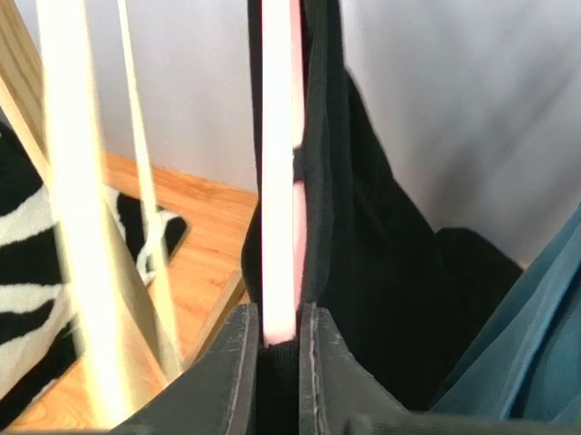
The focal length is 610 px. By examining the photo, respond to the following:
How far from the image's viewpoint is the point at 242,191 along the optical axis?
752 mm

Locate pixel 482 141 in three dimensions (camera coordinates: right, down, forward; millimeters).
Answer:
(173, -68, 561)

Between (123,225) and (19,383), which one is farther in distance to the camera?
(123,225)

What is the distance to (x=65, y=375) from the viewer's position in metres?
0.616

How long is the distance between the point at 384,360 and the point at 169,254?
337mm

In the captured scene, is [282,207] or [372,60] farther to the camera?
[372,60]

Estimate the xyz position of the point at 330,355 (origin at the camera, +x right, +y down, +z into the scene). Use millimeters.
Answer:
(7, 25, 108)

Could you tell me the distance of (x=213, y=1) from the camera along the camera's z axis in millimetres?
546

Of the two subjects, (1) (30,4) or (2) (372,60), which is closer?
(2) (372,60)

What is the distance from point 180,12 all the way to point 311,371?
529mm

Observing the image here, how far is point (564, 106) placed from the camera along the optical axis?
1.647 feet

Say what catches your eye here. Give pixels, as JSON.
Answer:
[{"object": "smooth pink hanger", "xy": [278, 123]}]

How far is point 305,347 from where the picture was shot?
114mm

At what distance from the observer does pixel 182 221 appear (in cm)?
71.8

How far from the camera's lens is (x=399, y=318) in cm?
45.0

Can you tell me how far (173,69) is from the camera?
2.081 feet

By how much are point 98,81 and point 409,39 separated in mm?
367

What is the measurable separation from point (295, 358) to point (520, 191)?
0.523 meters
